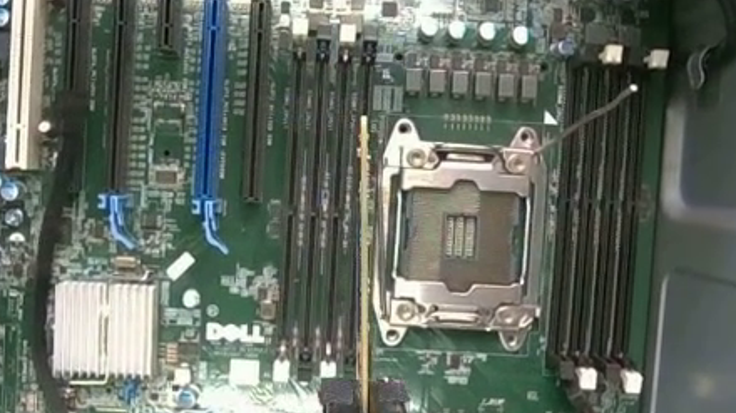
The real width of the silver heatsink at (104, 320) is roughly 1.8 inches.
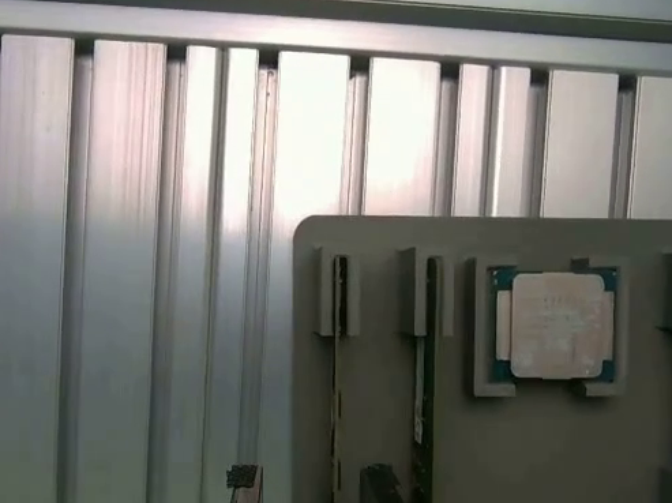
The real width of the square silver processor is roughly 1.7 inches.
